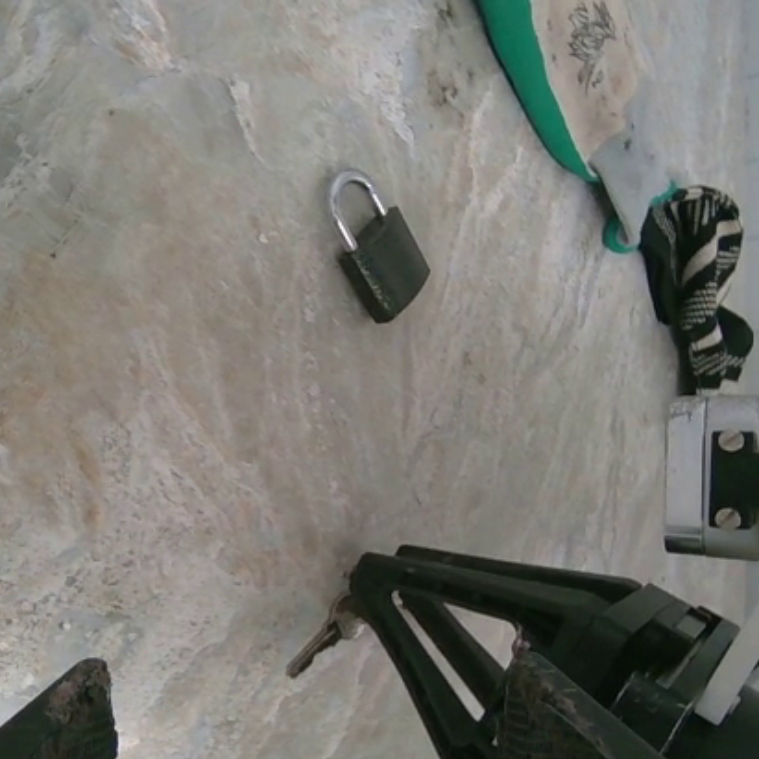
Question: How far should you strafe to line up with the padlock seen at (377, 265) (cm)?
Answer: Right 2.6 centimeters.

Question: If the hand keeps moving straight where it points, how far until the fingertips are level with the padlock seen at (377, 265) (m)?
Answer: 0.180 meters.

